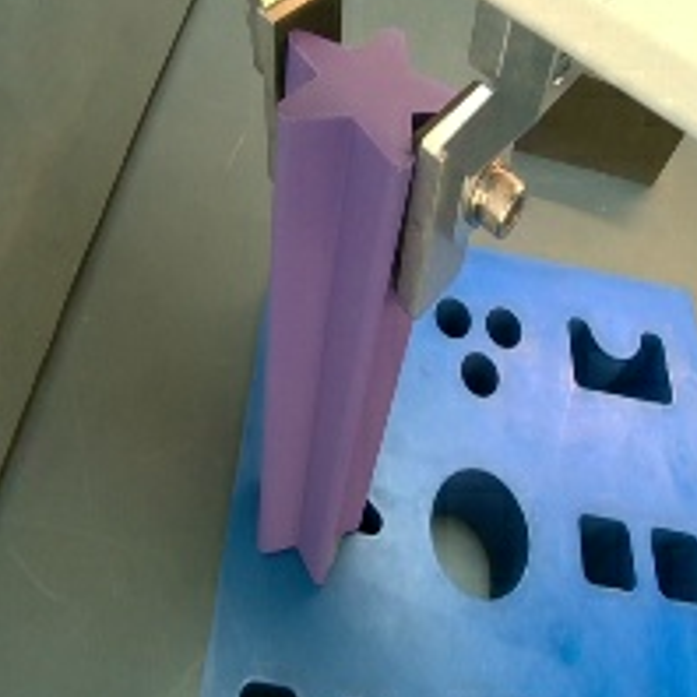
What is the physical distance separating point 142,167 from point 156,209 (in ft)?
0.10

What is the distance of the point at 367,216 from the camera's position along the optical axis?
0.13 meters

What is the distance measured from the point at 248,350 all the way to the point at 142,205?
10.9cm

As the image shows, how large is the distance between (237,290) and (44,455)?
12.7 centimetres

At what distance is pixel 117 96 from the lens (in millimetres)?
361

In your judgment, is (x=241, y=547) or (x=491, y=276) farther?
(x=491, y=276)

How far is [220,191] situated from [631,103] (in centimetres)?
27.8

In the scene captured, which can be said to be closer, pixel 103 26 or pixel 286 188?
pixel 286 188

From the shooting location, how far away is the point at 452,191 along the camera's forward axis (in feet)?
0.37

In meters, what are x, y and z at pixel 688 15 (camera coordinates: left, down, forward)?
(-0.041, -0.030, 0.067)

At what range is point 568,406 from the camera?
0.891ft

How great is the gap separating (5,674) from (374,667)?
6.60 inches

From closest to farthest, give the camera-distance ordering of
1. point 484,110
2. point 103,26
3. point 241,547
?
point 484,110 < point 241,547 < point 103,26

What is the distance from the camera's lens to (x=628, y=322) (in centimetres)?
29.6

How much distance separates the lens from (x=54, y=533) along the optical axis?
0.880ft

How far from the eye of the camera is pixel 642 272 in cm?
37.7

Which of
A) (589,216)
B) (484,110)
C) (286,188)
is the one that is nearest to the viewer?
(484,110)

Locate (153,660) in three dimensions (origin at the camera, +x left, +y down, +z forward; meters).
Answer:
(0.090, 0.108, 0.252)

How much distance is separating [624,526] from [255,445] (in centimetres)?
16.7

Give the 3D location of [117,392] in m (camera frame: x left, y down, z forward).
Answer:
(0.128, 0.018, 0.301)

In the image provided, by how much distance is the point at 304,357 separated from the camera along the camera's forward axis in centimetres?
16.8

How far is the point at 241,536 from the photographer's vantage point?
0.23m

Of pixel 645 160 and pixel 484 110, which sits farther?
pixel 645 160
